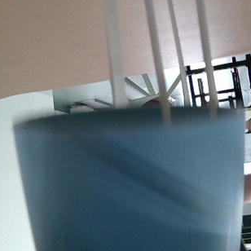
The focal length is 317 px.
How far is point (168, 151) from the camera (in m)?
0.090
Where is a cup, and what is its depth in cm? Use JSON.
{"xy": [132, 211], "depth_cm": 9.1}
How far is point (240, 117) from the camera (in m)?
0.102
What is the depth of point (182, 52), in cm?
46.3
